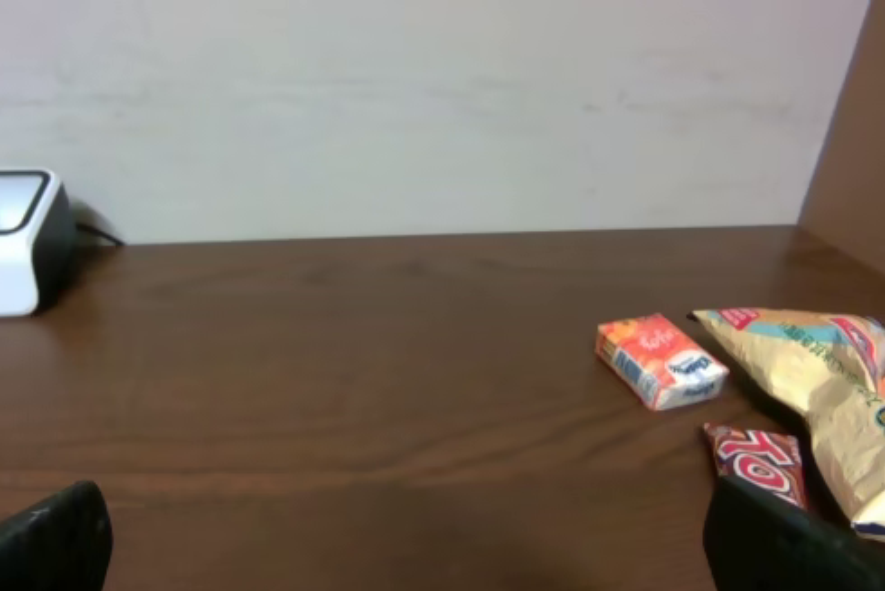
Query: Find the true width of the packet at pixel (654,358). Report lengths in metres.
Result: 0.080m
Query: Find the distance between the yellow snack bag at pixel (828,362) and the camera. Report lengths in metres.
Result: 0.350m
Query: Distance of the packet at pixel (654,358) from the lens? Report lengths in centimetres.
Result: 39.8cm
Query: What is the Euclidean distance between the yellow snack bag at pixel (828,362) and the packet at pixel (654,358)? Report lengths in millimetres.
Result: 97mm
